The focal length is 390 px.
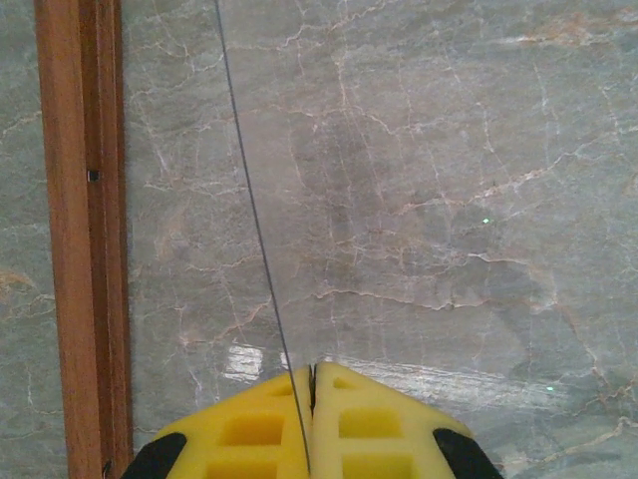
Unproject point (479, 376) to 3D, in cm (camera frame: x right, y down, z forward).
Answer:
(7.1, 5.8, 16.7)

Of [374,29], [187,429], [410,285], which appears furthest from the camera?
[410,285]

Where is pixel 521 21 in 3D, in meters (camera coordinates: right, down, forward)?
(0.073, -0.077, 0.136)

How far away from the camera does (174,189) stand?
154mm

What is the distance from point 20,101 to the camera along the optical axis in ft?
0.488

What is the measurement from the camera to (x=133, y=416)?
0.178 m

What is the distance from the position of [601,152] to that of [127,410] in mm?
222

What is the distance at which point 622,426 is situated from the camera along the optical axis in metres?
0.169

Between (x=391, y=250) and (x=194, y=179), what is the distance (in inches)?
3.24

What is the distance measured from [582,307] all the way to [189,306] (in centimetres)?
16.2

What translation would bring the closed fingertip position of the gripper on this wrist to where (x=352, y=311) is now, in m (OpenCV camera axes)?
(0.015, -0.005, 0.069)

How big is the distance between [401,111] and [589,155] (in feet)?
0.238

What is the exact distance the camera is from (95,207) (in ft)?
0.482

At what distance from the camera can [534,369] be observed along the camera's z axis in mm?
165

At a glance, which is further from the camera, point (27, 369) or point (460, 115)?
point (27, 369)

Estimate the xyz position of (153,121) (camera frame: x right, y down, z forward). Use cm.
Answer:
(-6.1, -4.5, 14.8)

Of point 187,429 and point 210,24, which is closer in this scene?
point 187,429

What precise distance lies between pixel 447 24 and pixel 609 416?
17.6 centimetres

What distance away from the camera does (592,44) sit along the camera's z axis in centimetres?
13.7

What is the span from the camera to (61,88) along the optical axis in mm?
134

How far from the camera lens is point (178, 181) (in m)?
0.153

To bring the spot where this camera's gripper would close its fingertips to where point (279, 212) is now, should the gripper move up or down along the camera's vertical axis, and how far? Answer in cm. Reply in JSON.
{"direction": "up", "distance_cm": 4.6}

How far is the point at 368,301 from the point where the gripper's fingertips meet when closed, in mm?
72

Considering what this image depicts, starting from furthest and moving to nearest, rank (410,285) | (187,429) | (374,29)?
(410,285), (374,29), (187,429)

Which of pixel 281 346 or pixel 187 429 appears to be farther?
pixel 281 346

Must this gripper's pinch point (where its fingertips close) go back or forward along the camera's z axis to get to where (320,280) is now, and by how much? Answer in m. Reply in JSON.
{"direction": "forward", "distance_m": 0.067}

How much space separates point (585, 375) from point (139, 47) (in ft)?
0.728
